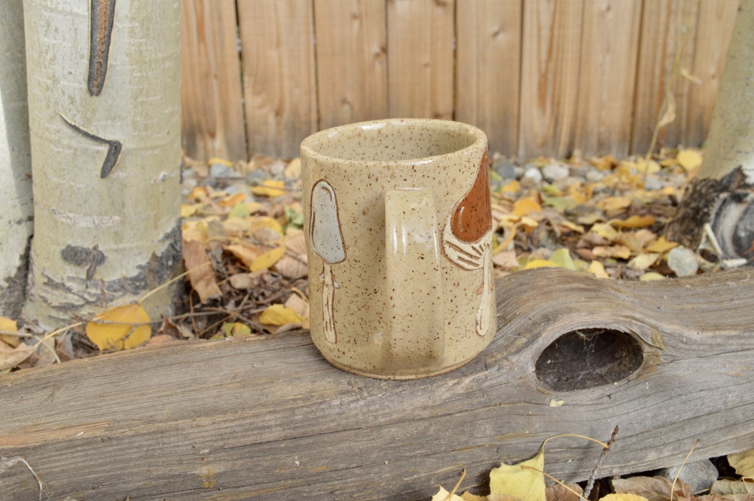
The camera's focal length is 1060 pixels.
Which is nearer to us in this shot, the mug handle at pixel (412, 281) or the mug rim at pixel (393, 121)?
mug handle
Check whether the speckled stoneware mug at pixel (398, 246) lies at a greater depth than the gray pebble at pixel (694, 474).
Nope.
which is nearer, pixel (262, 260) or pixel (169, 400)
pixel (169, 400)
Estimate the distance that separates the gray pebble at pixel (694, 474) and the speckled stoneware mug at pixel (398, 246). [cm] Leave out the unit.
19.8
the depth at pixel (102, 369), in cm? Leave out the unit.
49.1
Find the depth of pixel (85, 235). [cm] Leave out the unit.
54.7
